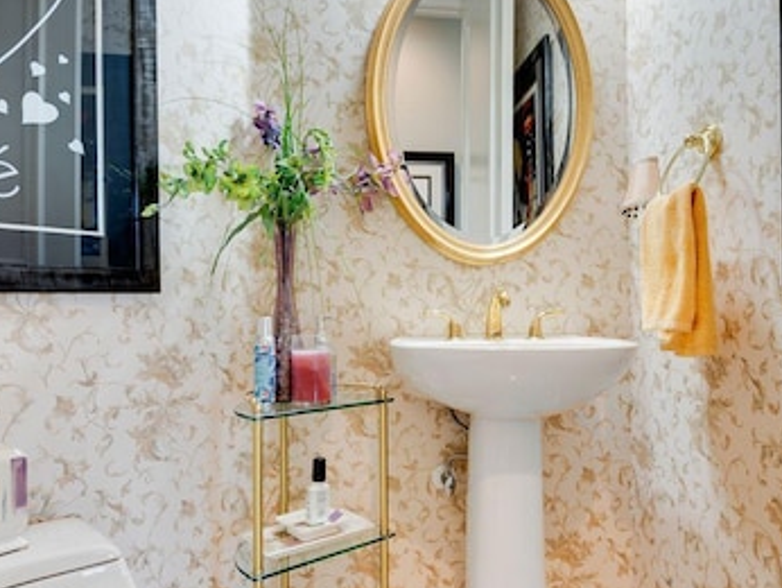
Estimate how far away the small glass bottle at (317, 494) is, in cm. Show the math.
Endpoints: (318, 455), (318, 525)
Real size ≈ 15.5 cm
Apparent size = 525 - 455 = 70 px
Focal length ≈ 600 px
Distance = focal length × real size / apparent size = 600 × 15.5 / 70 = 132.9 cm
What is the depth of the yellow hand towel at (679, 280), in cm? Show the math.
Endpoints: (672, 190), (685, 356)
Real size ≈ 33.5 cm
Apparent size = √((685 - 672)² + (356 - 190)²) = 167 px
Distance = focal length × real size / apparent size = 600 × 33.5 / 167 = 120.4 cm
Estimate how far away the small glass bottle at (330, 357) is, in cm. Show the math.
Endpoints: (323, 315), (330, 403)
Real size ≈ 19.7 cm
Apparent size = √((330 - 323)² + (403 - 315)²) = 88 px
Distance = focal length × real size / apparent size = 600 × 19.7 / 88 = 134.3 cm
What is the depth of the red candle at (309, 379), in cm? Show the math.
Endpoints: (312, 347), (312, 404)
Real size ≈ 12.3 cm
Apparent size = 404 - 347 = 57 px
Distance = focal length × real size / apparent size = 600 × 12.3 / 57 = 129.5 cm
